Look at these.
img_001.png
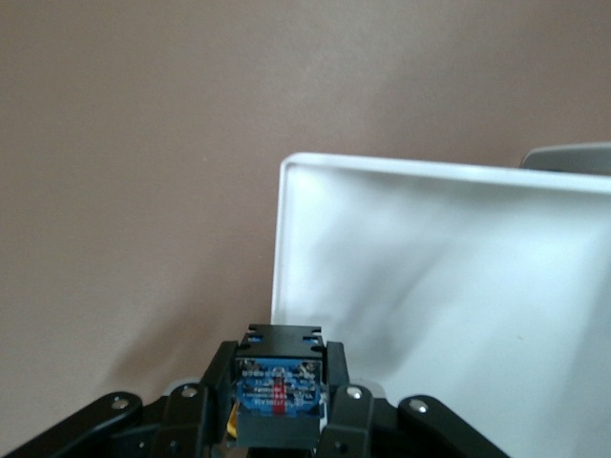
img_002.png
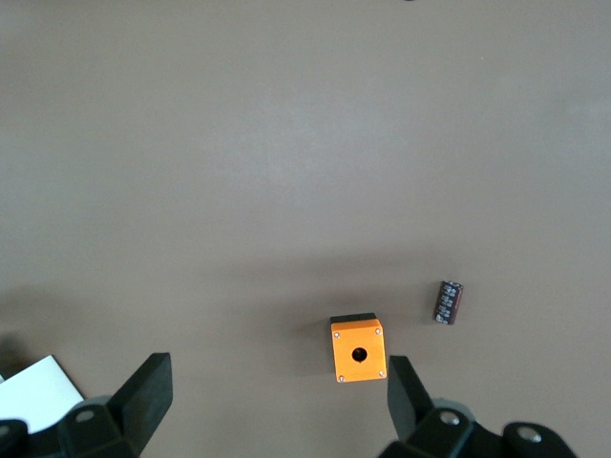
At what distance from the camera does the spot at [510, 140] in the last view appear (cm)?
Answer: Roughly 55.2 centimetres.
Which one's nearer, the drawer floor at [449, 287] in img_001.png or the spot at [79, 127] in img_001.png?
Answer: The drawer floor at [449, 287] in img_001.png is nearer.
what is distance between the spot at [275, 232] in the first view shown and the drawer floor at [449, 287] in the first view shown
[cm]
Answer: I get 13.4 centimetres.
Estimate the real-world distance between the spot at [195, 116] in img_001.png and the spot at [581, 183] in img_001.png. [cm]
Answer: Around 23.5 centimetres.
